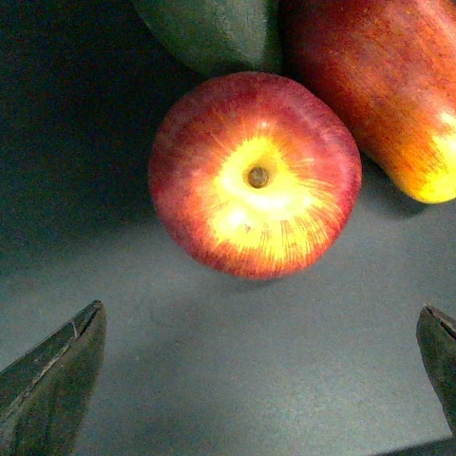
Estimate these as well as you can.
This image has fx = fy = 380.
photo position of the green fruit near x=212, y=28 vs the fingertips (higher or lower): higher
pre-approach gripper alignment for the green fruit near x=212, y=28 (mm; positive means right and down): -16, -65
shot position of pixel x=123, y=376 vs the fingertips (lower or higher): lower
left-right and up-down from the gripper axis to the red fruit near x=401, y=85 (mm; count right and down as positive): 57, -47
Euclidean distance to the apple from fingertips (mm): 53
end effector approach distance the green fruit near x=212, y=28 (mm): 100
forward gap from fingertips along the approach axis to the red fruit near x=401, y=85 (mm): 76
